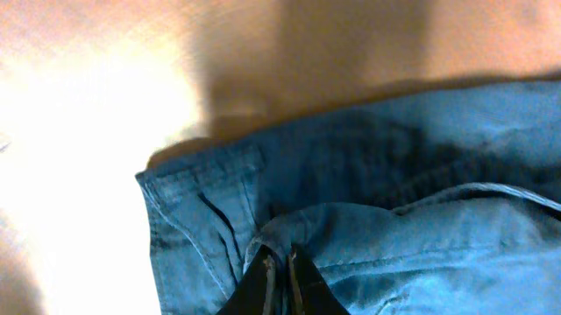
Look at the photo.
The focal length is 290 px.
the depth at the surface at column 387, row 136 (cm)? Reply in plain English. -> The depth of the surface at column 387, row 136 is 15.4 centimetres.
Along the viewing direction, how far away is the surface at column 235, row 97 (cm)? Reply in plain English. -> The camera is separated from the surface at column 235, row 97 by 13.4 centimetres.
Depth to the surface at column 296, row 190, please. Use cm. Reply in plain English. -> From where the picture was taken, the surface at column 296, row 190 is about 14.8 centimetres away.
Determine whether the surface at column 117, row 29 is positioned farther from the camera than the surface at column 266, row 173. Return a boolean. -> false
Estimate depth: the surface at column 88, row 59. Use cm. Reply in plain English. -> Looking through the camera, the surface at column 88, row 59 is about 11.5 centimetres away.
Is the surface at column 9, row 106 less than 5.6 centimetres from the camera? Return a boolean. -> false
